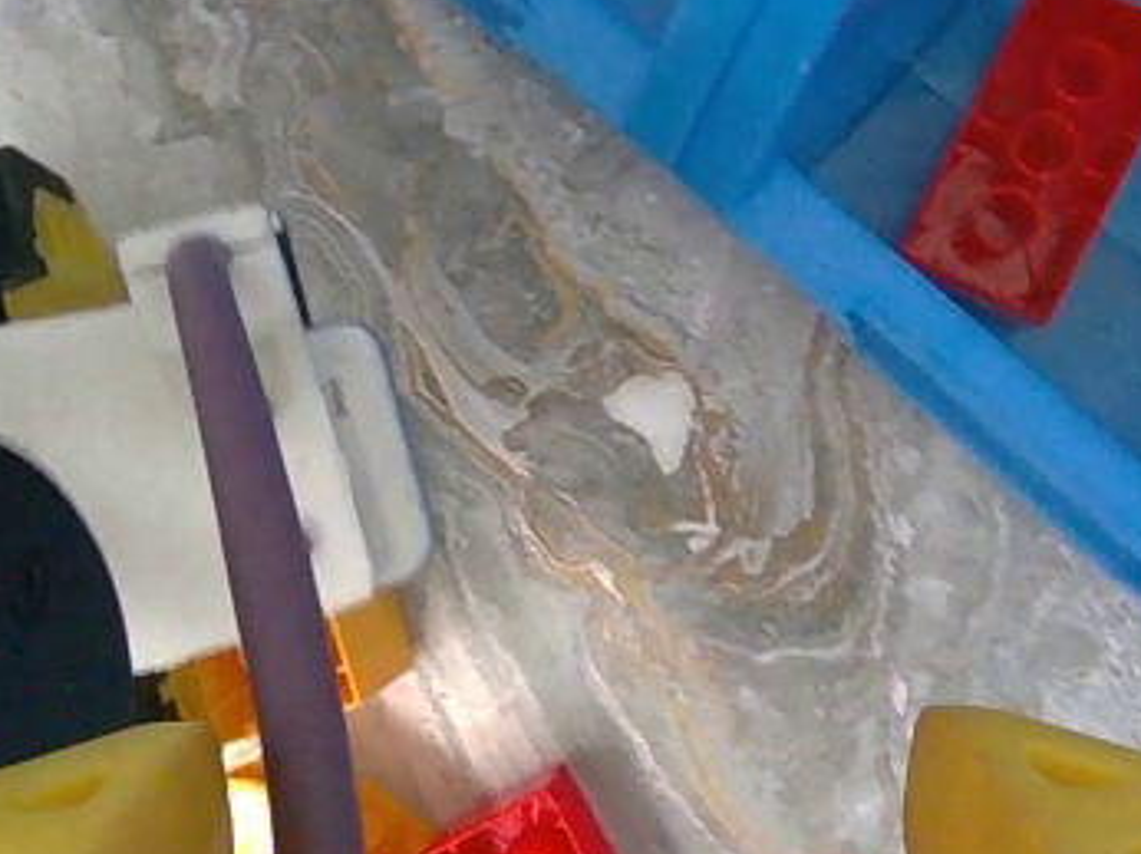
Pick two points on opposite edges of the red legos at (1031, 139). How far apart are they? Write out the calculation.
Real size: about 3.2 cm
Edge pixels: (970, 109), (1123, 186)
Apparent size = sqrt((1123 - 970)^2 + (186 - 109)^2) = 171 px
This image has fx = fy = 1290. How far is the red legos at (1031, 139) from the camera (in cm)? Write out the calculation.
Distance from the camera = focal length * real size / apparent size = 1290 * 3.2 / 171 = 24.1 cm
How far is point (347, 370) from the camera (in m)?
0.184
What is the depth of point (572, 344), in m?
0.287
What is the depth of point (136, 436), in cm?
17.3
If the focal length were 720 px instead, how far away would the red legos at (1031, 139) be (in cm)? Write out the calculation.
Distance from the camera = focal length * real size / apparent size = 720 * 3.2 / 171 = 13.5 cm
